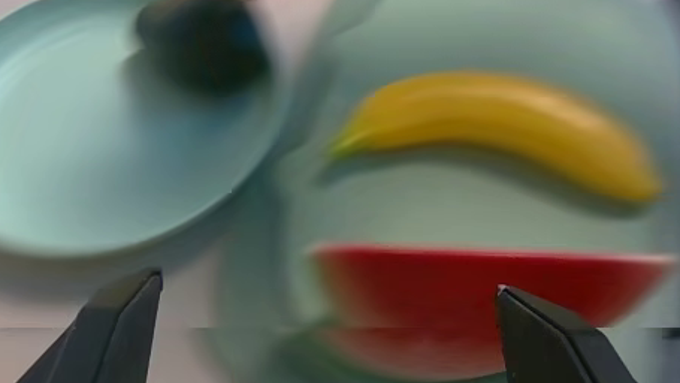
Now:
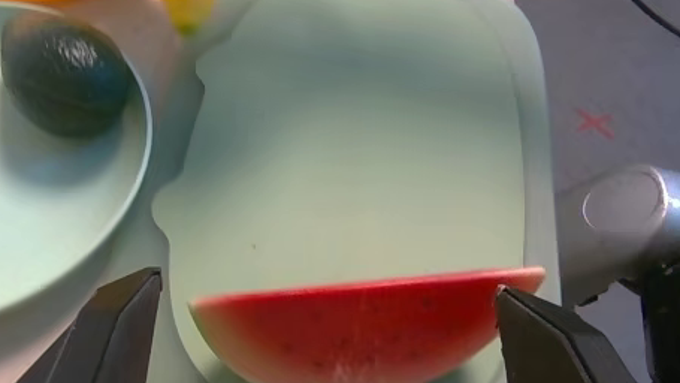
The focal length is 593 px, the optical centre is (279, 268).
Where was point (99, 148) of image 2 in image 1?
[226, 116]
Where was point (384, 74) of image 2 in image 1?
[515, 69]
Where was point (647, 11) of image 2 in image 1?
out of view
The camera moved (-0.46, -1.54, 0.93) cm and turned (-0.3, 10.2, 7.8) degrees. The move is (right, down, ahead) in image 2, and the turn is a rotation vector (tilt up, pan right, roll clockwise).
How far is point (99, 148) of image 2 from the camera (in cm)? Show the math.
Match in image 1: (226, 116)
Lens distortion: small
Without the rotation = (226, 116) rotated by (0.3, -10.2, -7.8) degrees = (95, 123)
Parallax in y = 123 − 148 = -25 px
Pixels from centre = 123 − 268 = -145 px
Depth = (focal length × move down − pixels from centre × move ahead) ÷ parallax = (593 × (-1.54) − (-145) × 0.93) ÷ (-25) = (-913.22 − (-134.85)) ÷ (-25) = -778.37 ÷ (-25) = 31.1 cm
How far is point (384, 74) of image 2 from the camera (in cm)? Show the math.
Match in image 1: (515, 69)
Lens distortion: small
Without the rotation = (515, 69) rotated by (0.3, -10.2, -7.8) degrees = (373, 53)
Parallax in y = 53 − 74 = -21 px
Pixels from centre = 53 − 268 = -215 px
Depth = (focal length × move down − pixels from centre × move ahead) ÷ parallax = (593 × (-1.54) − (-215) × 0.93) ÷ (-21) = (-913.22 − (-199.95)) ÷ (-21) = -713.27 ÷ (-21) = 34.0 cm
